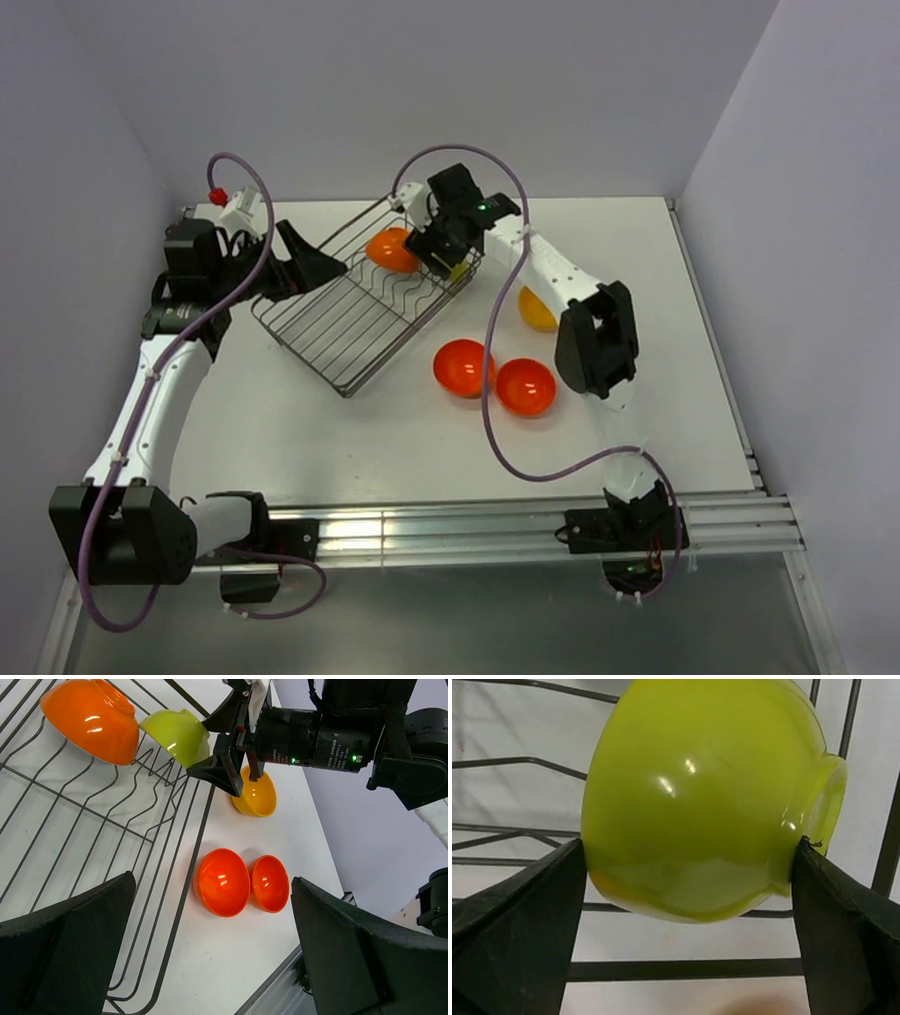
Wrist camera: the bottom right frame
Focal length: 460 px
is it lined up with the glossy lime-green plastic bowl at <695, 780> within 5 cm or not yep
